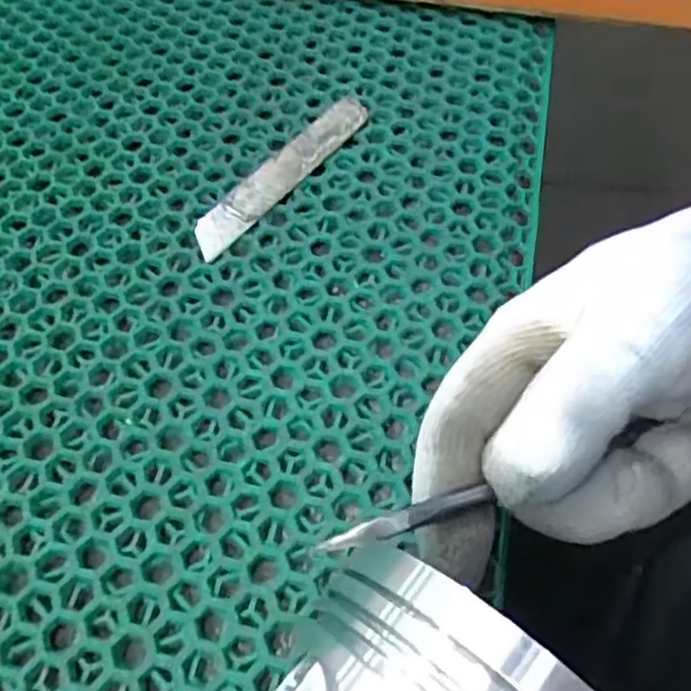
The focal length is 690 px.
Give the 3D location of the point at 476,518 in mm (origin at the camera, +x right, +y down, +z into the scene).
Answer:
(34, 45, 180)

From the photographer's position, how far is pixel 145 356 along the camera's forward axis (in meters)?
0.248

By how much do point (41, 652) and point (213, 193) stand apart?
18.0 centimetres

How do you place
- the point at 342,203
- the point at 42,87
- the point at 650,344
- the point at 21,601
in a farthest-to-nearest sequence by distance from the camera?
the point at 42,87, the point at 342,203, the point at 21,601, the point at 650,344

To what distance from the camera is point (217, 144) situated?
30.1cm

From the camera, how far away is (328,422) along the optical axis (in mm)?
235

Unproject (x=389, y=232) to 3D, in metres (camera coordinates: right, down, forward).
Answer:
(0.017, -0.045, 0.275)

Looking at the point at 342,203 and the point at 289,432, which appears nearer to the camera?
the point at 289,432

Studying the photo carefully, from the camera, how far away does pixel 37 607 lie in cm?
20.5

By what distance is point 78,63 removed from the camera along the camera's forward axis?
0.333 metres

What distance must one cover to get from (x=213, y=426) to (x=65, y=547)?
0.190 ft

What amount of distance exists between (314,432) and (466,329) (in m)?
0.067

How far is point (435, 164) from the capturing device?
29.3 centimetres

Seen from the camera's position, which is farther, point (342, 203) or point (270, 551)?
point (342, 203)

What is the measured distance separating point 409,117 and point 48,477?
0.209 meters

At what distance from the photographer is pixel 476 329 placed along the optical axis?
25.2cm

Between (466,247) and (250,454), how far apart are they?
115 millimetres

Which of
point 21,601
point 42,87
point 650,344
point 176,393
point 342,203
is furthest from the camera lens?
point 42,87

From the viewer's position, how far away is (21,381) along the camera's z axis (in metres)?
0.243

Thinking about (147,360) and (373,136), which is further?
(373,136)

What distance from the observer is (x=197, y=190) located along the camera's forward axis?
0.948 feet

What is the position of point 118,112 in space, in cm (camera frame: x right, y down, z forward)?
(-10.3, -10.6, 31.5)

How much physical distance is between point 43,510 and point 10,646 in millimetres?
41
